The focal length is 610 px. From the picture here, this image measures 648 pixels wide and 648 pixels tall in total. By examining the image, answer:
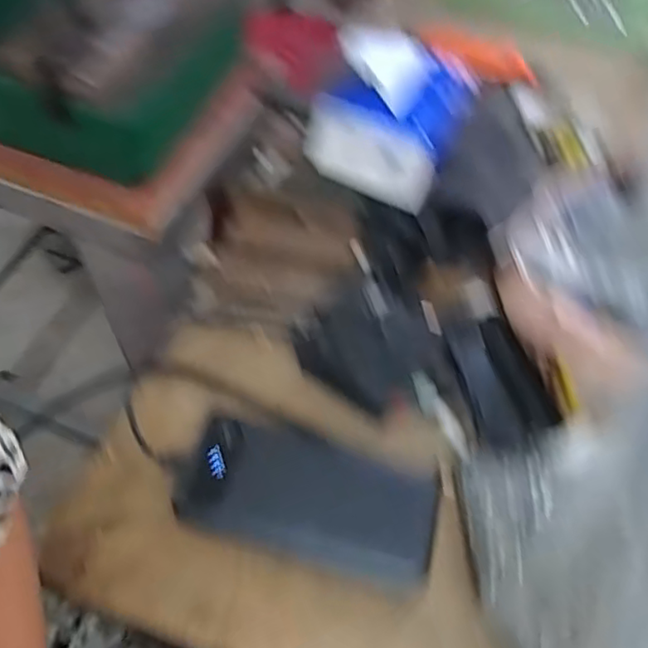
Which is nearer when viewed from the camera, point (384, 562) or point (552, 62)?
point (384, 562)

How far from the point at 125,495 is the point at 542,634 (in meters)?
0.254

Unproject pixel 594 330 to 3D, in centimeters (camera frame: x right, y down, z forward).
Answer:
(18.9, 0.5, 43.5)

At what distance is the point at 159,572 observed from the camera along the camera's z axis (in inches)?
14.36

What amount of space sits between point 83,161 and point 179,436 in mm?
330

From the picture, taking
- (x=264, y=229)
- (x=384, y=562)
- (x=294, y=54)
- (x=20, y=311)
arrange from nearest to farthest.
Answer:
(x=384, y=562), (x=264, y=229), (x=294, y=54), (x=20, y=311)

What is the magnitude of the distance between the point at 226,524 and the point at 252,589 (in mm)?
40

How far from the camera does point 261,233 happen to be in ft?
1.643

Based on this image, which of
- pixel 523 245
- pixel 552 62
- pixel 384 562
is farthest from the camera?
pixel 552 62

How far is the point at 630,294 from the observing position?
1.444ft

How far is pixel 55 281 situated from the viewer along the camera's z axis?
1393mm

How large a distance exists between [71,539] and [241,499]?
0.340 feet

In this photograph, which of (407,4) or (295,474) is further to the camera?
(407,4)

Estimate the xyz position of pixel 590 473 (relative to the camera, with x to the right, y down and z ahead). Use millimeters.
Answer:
(161, 90, 379)

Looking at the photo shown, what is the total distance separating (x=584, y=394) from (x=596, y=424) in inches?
1.15

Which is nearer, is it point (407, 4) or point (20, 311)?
point (407, 4)

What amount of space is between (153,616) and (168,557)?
0.032m

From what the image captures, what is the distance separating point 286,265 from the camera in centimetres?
48.4

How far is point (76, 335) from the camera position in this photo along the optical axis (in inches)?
48.56

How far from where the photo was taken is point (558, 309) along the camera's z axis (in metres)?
0.447

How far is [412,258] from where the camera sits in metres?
0.488

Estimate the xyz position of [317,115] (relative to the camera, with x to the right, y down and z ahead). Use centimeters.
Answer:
(-0.5, -16.5, 48.1)

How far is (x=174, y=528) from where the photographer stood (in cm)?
37.6
